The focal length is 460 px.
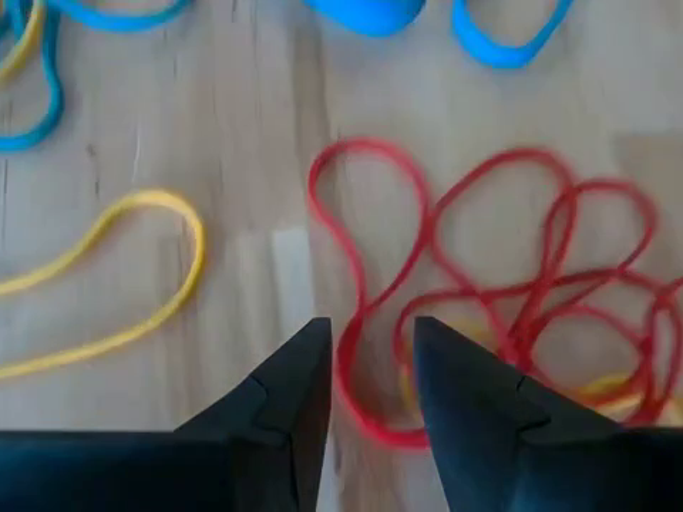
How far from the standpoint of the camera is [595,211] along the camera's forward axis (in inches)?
5.18

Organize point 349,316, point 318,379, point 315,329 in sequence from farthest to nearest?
point 349,316, point 315,329, point 318,379

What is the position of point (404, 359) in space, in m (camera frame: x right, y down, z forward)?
(0.016, 0.026, 0.117)

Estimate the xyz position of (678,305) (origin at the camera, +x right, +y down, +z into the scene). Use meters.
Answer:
(0.092, 0.013, 0.126)

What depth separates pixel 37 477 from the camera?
35 mm

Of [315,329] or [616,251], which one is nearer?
[315,329]

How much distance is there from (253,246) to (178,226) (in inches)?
0.82

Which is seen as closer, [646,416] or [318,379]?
[318,379]

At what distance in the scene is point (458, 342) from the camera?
0.091 meters

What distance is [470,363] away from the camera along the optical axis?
80 millimetres

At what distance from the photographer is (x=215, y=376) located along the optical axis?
0.113 metres

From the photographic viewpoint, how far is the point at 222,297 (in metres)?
0.118

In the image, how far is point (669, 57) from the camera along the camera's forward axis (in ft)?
0.480

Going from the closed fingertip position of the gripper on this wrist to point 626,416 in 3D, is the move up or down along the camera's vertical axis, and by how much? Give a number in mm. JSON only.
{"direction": "down", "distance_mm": 21}

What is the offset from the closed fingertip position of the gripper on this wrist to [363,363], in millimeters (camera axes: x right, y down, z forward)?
(-3, 7, 7)

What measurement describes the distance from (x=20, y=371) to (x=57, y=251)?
0.031m

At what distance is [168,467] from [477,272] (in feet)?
0.339

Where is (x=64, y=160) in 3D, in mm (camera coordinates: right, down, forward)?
(-75, -26, 124)

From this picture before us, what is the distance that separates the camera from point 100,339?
11.3cm

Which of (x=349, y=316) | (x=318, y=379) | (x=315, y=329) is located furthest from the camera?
(x=349, y=316)

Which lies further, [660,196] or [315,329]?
[660,196]

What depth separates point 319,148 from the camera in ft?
0.427

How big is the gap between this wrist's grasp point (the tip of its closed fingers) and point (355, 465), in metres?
0.031

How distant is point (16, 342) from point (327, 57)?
0.374 feet

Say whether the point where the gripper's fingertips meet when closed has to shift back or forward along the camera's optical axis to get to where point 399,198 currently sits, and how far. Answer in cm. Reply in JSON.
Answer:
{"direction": "forward", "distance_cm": 1.9}

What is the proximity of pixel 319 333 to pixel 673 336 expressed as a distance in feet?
0.323

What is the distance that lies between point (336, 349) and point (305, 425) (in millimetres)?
52
